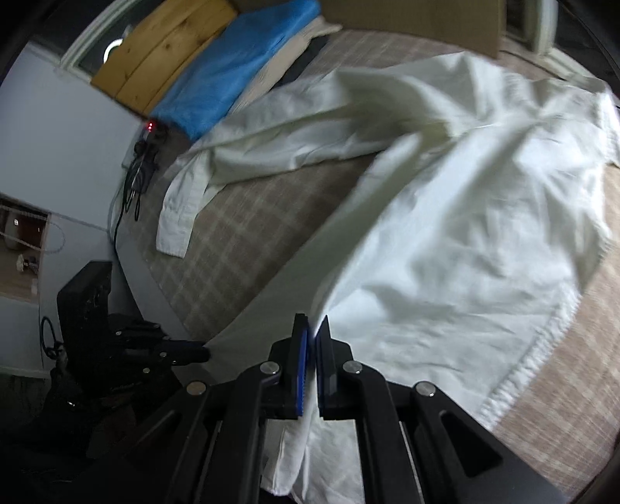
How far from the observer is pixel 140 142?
1.176 feet

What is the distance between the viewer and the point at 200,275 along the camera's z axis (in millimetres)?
233

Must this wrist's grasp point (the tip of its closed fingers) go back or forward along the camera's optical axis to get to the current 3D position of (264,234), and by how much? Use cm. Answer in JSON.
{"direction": "forward", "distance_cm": 7.7}

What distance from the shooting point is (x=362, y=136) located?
18.3 centimetres

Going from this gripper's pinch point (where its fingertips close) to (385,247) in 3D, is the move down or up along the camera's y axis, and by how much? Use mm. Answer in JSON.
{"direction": "up", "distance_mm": 43}

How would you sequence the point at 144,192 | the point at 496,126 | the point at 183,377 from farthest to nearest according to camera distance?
1. the point at 144,192
2. the point at 183,377
3. the point at 496,126

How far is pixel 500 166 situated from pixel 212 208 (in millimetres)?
279

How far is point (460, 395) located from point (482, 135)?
191 mm

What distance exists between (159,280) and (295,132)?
251 millimetres

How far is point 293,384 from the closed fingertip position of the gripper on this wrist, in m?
0.057

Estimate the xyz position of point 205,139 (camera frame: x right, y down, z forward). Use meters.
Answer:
(-0.115, -0.132, 0.222)

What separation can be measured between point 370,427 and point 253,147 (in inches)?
9.81

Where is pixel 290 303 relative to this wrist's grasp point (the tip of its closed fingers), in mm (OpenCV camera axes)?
(-15, -5, 38)

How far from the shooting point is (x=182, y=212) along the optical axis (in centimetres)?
24.3

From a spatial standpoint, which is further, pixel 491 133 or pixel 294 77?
pixel 294 77

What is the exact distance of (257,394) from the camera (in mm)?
64

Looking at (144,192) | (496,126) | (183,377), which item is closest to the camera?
(496,126)

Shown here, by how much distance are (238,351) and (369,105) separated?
24.3 centimetres

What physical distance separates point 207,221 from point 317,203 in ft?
0.433

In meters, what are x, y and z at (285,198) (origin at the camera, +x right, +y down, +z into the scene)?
(-0.022, -0.053, 0.205)

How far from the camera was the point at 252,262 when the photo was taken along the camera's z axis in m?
0.205

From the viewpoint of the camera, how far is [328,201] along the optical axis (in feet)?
0.618

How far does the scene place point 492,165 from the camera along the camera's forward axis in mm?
131

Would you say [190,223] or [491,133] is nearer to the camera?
[491,133]

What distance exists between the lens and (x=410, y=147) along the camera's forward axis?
15.5cm

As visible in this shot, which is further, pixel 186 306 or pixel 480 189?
pixel 186 306

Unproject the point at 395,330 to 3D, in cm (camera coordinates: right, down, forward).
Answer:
(5.6, 4.7, 14.6)
